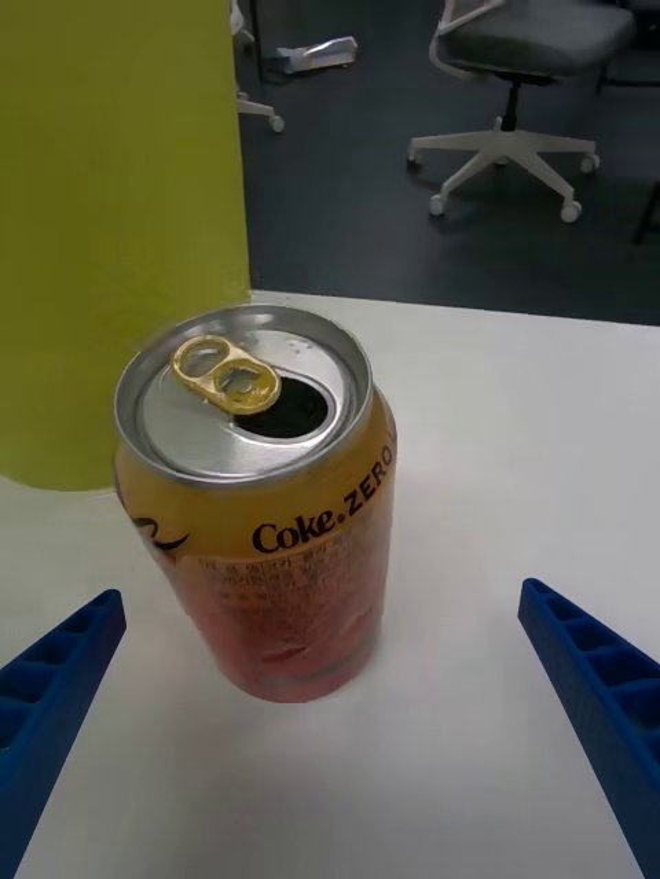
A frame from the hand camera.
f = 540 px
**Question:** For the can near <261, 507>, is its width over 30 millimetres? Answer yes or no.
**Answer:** Yes.

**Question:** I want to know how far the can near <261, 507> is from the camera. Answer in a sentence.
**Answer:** From where the picture was taken, the can near <261, 507> is about 10.2 centimetres away.

